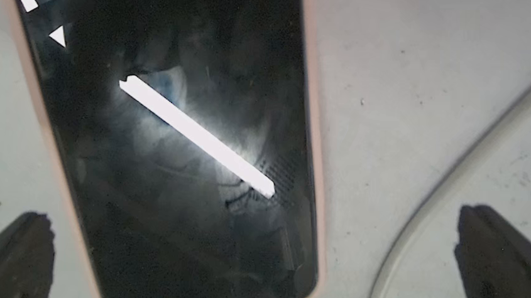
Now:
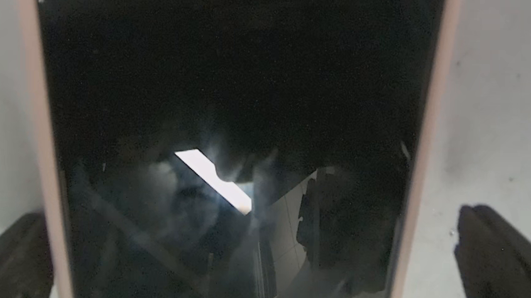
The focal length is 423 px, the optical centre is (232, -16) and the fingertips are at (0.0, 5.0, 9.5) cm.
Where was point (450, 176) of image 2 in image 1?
[349, 53]
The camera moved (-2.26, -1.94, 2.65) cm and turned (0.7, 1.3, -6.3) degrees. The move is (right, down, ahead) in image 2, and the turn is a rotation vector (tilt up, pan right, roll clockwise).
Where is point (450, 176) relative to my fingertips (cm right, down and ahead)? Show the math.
In image 1: (349, 53)
Lens distortion: small
Without the rotation = (349, 53) rotated by (-0.7, -1.3, 6.3) degrees = (330, 70)
Disparity in x = 330 - 450 = -120 px
Pixels from centre = 330 - 232 = 98 px
Depth = (focal length × move right - pixels from centre × move ahead) / disparity = (423 × (-2.26) - 98 × 2.65) / (-120) = (-955.98 - 259.7) / (-120) = -1215.68 / (-120) = 10.1 cm
Right of the camera ≈ 5.2 cm
Down from the camera ≈ 4.4 cm
From the fingertips = (right, down, depth) - fingertips = (5.2, 4.4, 10.1) - (0.0, 5.0, 9.5) = (5.2, -0.6, 0.6) cm
Between the fingers? no
